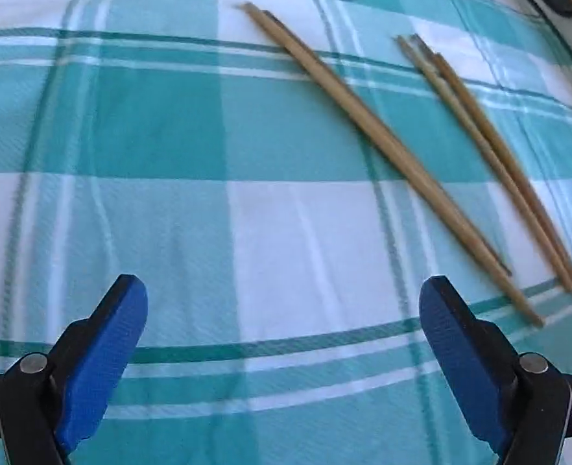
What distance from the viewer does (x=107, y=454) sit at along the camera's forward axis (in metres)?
0.123

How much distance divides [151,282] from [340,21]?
0.757 ft

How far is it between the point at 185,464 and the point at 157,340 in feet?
0.166

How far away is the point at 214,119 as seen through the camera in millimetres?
199

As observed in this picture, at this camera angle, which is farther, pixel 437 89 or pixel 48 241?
pixel 437 89

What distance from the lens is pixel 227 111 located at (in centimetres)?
20.3

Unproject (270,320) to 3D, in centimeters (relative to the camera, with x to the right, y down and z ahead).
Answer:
(-0.7, 3.7, 16.7)

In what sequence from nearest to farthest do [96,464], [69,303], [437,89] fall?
[96,464] < [69,303] < [437,89]

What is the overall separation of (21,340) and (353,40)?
27.4cm

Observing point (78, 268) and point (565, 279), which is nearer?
point (78, 268)

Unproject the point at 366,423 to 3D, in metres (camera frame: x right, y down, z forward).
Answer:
(0.034, 0.084, 0.158)

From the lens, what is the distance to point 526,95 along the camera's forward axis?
1.045 ft

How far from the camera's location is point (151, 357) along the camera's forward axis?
14.5cm

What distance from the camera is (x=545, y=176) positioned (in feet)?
0.901

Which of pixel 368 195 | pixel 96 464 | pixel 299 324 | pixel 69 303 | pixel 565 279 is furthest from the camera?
pixel 565 279

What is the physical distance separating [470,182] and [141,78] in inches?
8.26

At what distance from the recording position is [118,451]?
0.412 ft

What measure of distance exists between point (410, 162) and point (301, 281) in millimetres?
98

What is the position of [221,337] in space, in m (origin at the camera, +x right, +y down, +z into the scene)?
(-0.026, 0.043, 0.157)

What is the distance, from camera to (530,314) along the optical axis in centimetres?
20.8

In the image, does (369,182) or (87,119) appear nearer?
(87,119)

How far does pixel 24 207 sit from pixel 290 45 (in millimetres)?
181

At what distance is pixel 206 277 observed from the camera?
165mm
